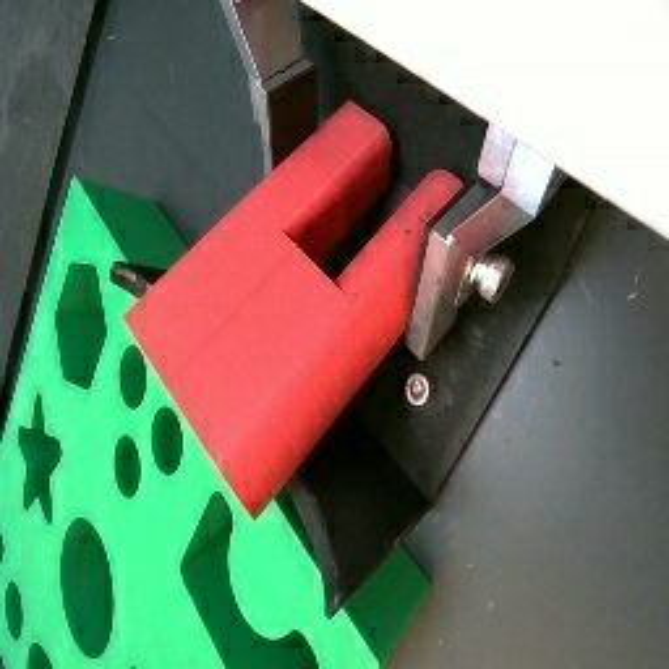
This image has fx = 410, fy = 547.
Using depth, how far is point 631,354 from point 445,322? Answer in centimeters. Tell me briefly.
Between point 631,354 and point 445,322, the distance is 5.9 cm.
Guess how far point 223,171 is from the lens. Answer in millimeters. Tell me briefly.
The range from the camera to point 223,171 is 227 mm.
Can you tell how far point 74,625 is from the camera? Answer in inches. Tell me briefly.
Point 74,625 appears at a camera distance of 8.6 in.
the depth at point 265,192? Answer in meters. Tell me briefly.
The depth of point 265,192 is 0.147 m.
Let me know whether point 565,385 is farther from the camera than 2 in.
Yes.
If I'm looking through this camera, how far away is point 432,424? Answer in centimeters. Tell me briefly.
The camera sees point 432,424 at a depth of 15.5 cm.
